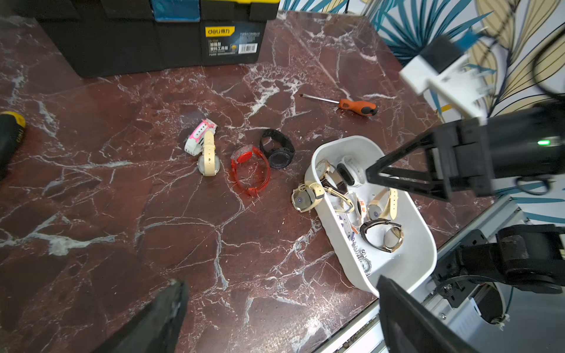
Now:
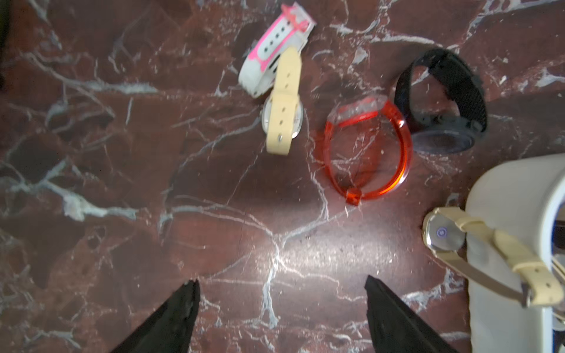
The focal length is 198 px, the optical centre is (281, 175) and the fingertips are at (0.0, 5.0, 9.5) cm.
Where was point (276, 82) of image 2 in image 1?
[204, 142]
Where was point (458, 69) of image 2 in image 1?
[280, 135]
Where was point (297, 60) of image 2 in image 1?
[212, 135]
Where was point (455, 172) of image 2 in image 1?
[297, 174]
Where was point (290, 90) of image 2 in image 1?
[210, 143]
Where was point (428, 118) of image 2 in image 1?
[270, 150]
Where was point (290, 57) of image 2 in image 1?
[209, 133]
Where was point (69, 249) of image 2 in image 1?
[48, 283]
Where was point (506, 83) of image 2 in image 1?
[302, 138]
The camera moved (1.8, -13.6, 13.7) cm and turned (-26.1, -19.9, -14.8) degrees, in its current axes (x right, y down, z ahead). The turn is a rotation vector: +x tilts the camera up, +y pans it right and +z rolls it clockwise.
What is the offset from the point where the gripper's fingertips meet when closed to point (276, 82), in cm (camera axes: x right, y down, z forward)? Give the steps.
In image 1: (204, 142)
Lens distortion: small
With the camera's turn undone = (204, 142) rotated by (26.1, 19.9, 14.8) degrees = (294, 26)
Parallax in y = 26 - 82 = -56 px
Pixels from centre = 26 - 175 = -149 px
Depth = (focal length * move down - pixels from centre * move ahead) / parallax = (198 * (-13.6) - (-149) * 13.7) / (-56) = (-2692.8 - (-2041.3)) / (-56) = -651.5 / (-56) = 11.6 cm
Right of the camera ≈ -0.3 cm
Down from the camera ≈ -5.1 cm
Offset = (right, down, depth) - fingertips = (-0.3, -5.1, 11.6) - (0.0, 5.0, 9.5) = (-0.3, -10.1, 2.1) cm
Between the fingers? no
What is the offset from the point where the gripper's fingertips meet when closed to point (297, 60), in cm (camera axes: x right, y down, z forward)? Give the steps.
In image 1: (212, 135)
Lens distortion: small
With the camera's turn undone = (212, 135) rotated by (26.1, 19.9, 14.8) degrees = (304, 17)
Parallax in y = 17 - 60 = -43 px
Pixels from centre = 17 - 175 = -158 px
Depth = (focal length * move down - pixels from centre * move ahead) / parallax = (198 * (-13.6) - (-158) * 13.7) / (-43) = (-2692.8 - (-2164.6)) / (-43) = -528.2 / (-43) = 12.3 cm
Right of the camera ≈ 1.0 cm
Down from the camera ≈ -6.7 cm
Offset = (right, down, depth) - fingertips = (1.0, -6.7, 12.3) - (0.0, 5.0, 9.5) = (1.0, -11.7, 2.8) cm
Between the fingers? no
